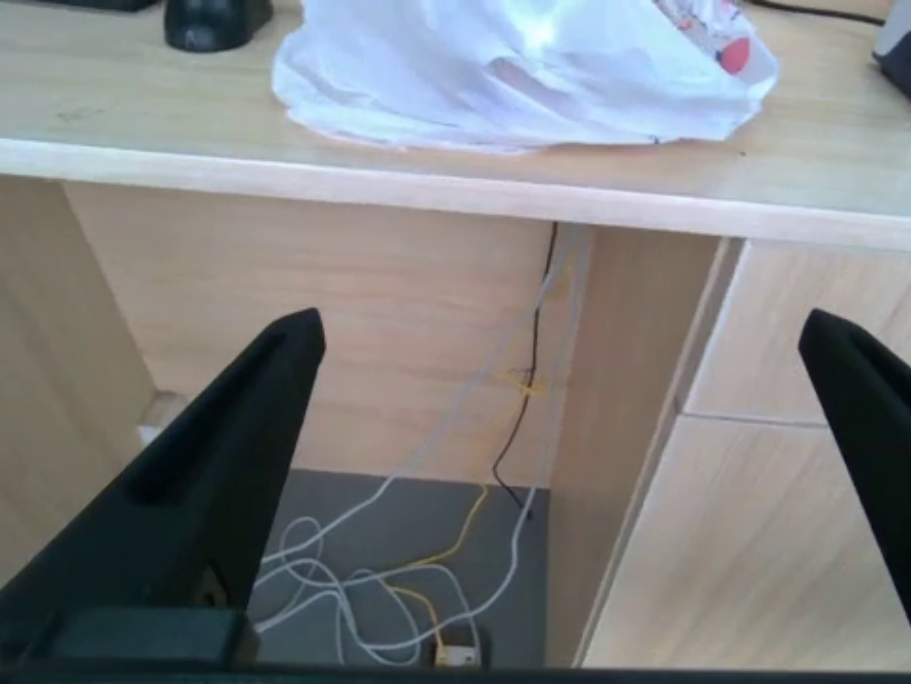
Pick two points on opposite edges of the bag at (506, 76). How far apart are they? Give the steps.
Physical span ≈ 26.7 cm
Edge pixels: (274, 76), (777, 76)
Span in the image = 777 - 274 = 503 px
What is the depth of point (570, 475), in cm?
87.8
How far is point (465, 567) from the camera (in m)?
1.113
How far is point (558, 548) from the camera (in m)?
0.949
